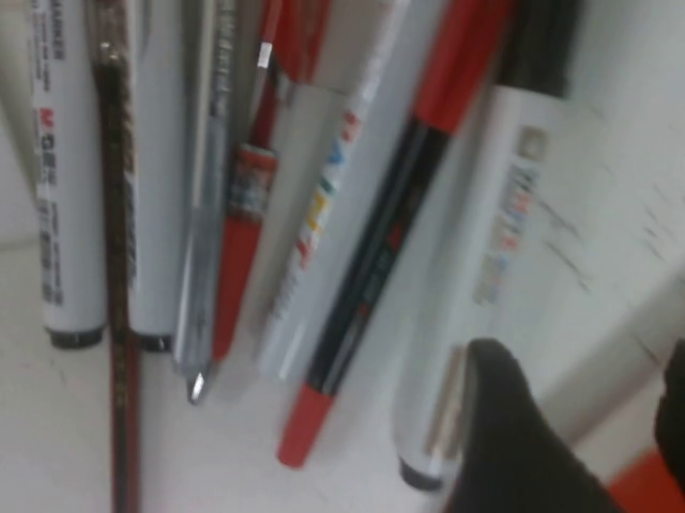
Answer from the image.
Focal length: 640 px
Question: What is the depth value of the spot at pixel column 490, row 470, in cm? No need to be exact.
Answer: 7

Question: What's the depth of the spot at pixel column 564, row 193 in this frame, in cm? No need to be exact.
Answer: 19

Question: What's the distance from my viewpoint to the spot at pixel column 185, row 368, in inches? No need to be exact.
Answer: 7

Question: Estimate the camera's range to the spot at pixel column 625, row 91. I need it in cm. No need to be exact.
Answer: 18

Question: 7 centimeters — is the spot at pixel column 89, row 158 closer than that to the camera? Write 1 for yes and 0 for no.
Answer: 0

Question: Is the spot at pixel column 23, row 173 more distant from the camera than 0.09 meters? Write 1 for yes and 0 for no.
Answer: 1

